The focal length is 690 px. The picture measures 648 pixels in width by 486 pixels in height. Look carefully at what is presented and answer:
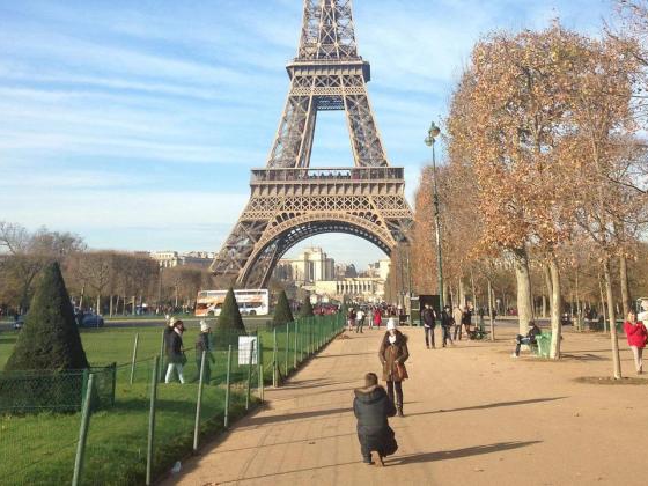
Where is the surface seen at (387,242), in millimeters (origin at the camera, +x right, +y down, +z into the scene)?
(6526, -58, 71460)

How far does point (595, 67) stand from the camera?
16541mm

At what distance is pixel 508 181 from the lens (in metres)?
18.9

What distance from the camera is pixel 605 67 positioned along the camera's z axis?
15.7 metres

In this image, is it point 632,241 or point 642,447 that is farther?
point 632,241

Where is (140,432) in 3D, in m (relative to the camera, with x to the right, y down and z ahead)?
(-2.77, 2.85, 10.33)

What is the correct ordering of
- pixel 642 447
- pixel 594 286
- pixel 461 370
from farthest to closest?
pixel 594 286 > pixel 461 370 > pixel 642 447

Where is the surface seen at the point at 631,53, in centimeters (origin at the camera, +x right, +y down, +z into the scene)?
(564, -347, 1275)

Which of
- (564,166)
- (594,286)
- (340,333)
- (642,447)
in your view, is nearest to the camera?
(642,447)

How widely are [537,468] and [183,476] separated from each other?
4.30 meters

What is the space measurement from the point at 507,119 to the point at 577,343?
16487 millimetres

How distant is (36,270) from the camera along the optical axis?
70.5 m

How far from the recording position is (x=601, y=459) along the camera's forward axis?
8587 mm

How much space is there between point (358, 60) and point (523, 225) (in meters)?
63.3

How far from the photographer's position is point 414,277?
206 feet

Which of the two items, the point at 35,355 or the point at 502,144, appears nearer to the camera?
the point at 35,355

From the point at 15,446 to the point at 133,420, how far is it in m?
2.84

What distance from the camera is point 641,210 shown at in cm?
1401

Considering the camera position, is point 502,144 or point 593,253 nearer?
point 593,253

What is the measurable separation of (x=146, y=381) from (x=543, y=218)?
1136cm

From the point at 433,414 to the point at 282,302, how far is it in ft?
84.4

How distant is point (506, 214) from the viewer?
19.9 metres

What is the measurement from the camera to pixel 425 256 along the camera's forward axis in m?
49.4
